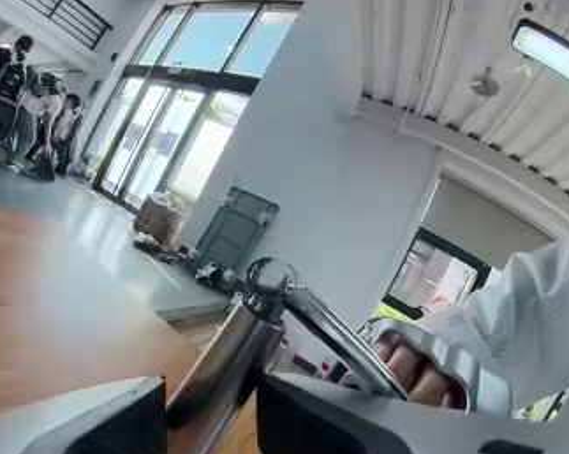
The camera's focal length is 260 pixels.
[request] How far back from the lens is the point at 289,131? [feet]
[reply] 10.4 feet
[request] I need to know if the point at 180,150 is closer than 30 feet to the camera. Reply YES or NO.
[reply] YES
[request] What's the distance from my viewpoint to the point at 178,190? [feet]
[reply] 12.4 feet
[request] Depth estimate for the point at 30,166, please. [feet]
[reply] 8.6 feet
